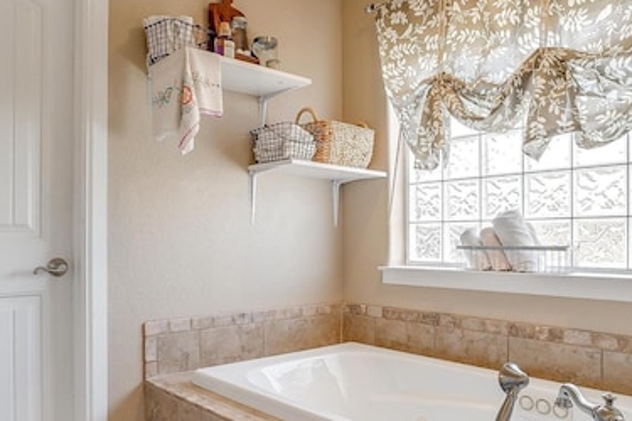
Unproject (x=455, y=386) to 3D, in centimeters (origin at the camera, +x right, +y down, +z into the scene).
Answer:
(56, 72, 213)

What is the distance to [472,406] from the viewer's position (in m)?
2.06

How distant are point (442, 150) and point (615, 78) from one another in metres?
0.71

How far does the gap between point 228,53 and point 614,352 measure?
185cm

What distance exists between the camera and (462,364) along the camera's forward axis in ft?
7.40

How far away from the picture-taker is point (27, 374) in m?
1.80

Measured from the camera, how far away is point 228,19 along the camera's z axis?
7.56 feet

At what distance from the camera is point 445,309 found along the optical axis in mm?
2413

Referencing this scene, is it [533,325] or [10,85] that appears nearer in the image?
[10,85]

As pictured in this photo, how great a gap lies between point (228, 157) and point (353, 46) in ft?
3.32

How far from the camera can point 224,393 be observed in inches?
71.1

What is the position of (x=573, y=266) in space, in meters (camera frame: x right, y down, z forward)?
(1.01, 0.23, 2.14)

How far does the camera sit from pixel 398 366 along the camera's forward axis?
2309 mm

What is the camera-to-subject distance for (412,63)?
2528 mm

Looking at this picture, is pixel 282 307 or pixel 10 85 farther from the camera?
pixel 282 307

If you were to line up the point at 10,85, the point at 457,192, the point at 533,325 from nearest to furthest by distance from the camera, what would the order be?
the point at 10,85
the point at 533,325
the point at 457,192

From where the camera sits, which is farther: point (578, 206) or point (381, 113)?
point (381, 113)

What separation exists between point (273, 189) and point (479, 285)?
1.03 m

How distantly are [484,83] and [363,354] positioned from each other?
129cm

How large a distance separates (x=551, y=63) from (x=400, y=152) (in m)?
0.85

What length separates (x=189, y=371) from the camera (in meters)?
2.13

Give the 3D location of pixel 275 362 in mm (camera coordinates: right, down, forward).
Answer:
(-175, 650, 2176)

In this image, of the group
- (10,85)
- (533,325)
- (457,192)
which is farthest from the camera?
(457,192)
